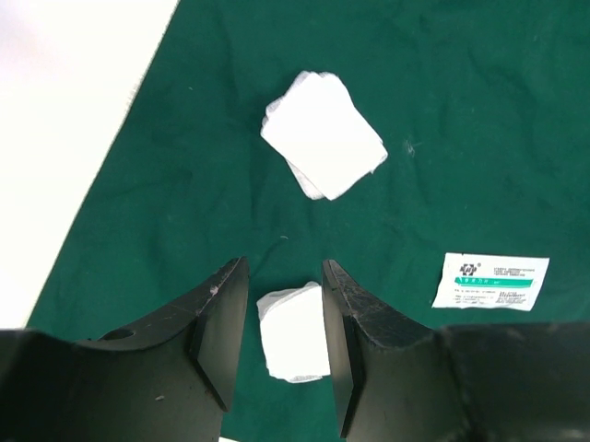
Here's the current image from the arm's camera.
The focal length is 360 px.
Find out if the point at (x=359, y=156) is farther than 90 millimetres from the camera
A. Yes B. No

A.

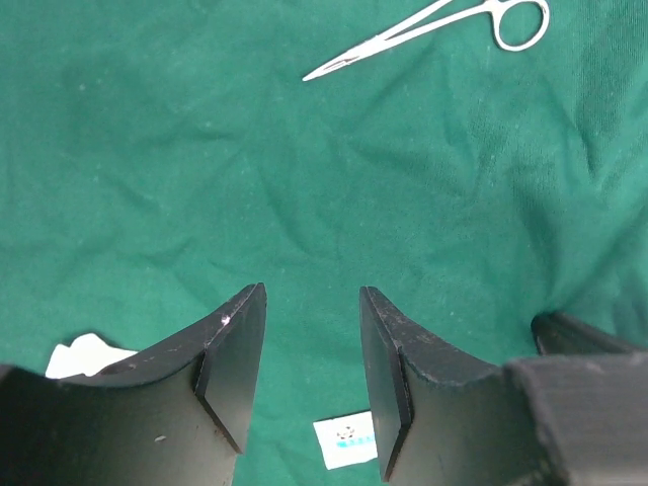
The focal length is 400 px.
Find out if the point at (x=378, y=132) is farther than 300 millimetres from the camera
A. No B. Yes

A.

